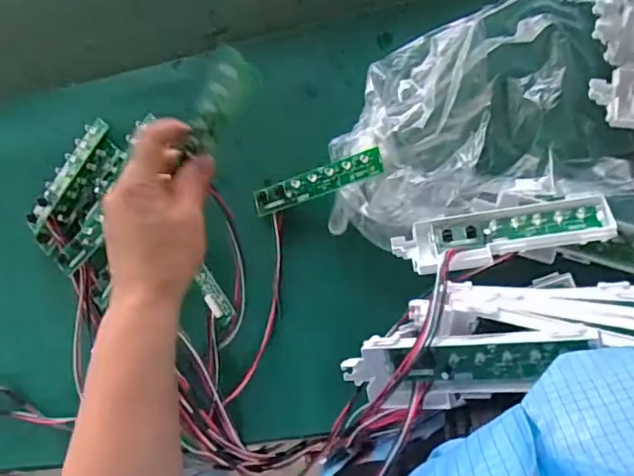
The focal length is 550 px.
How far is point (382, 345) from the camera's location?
0.359 metres

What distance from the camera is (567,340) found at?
0.977ft

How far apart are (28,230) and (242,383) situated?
0.245 metres

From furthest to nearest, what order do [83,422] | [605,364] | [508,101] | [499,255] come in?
[508,101] > [499,255] > [83,422] > [605,364]

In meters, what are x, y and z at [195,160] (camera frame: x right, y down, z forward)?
(-0.086, -0.055, 0.395)

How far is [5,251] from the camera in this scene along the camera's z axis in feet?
1.711

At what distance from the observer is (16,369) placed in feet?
1.712

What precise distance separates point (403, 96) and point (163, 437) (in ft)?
1.000

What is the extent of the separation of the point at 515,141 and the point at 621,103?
0.081 meters

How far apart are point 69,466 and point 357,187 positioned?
0.271 meters

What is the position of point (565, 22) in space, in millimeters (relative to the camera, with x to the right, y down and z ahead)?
(198, -171, 428)

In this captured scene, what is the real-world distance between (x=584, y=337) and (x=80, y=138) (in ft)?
1.461

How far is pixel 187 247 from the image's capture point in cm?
36.5

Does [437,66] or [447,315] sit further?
[437,66]

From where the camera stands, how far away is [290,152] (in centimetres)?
49.0

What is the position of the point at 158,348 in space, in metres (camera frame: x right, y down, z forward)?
(-0.096, 0.067, 0.340)

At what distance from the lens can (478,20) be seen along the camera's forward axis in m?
0.424

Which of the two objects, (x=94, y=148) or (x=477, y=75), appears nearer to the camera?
(x=477, y=75)

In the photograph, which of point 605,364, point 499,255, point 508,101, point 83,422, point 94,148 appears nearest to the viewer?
point 605,364

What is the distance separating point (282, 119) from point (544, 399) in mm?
328

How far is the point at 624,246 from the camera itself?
16.04 inches

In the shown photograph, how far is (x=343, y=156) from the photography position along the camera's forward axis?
45.2 centimetres
